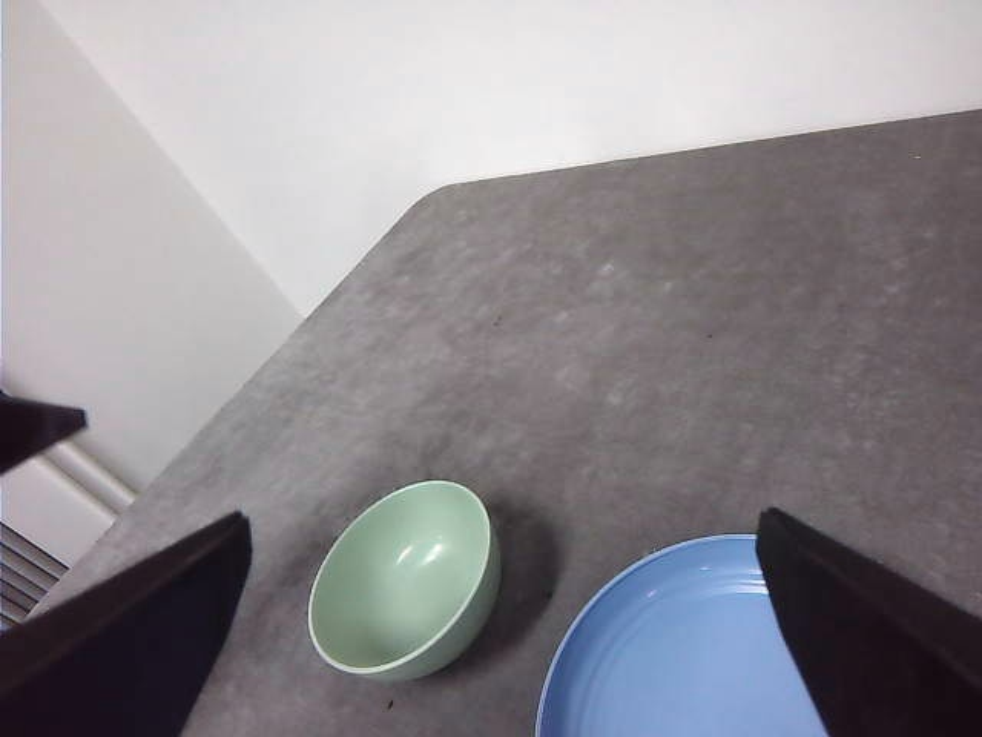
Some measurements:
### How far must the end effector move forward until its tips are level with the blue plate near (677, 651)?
19.7 centimeters.

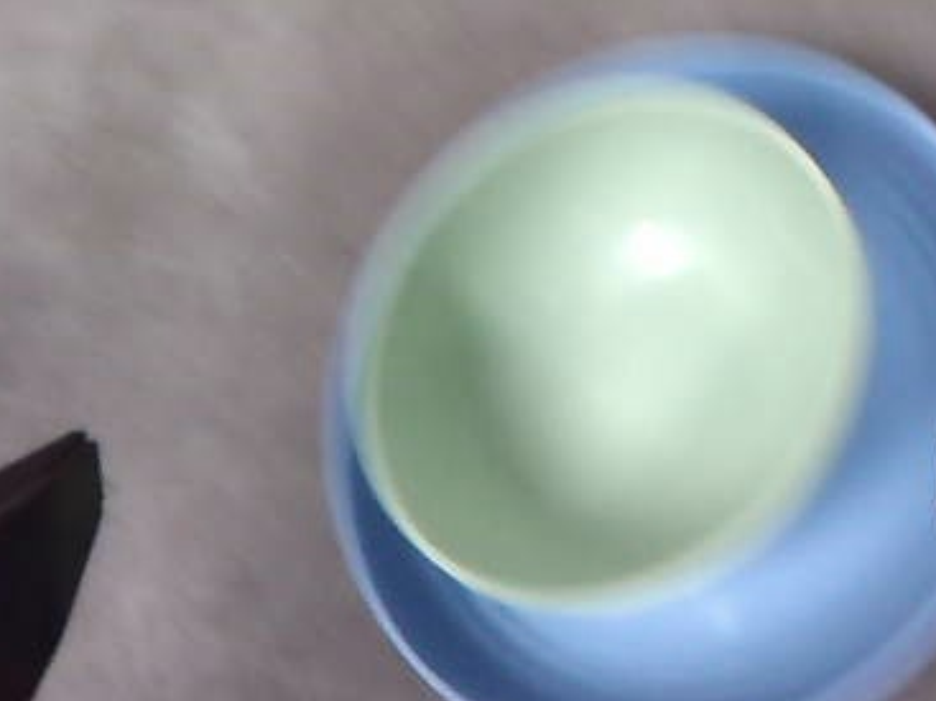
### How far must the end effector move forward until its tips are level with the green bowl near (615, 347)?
20.3 centimeters.

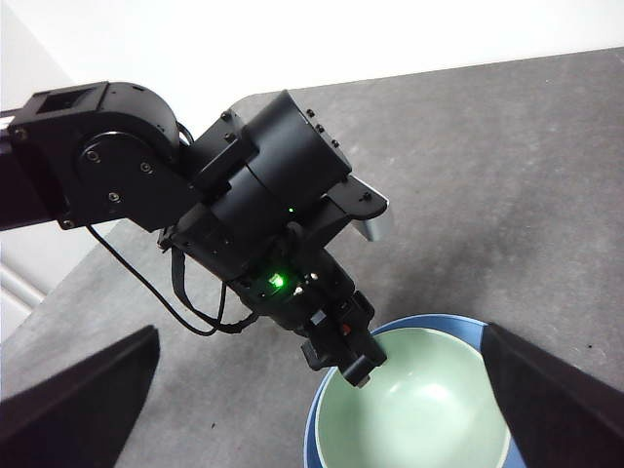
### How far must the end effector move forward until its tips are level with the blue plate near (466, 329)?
21.7 centimeters.

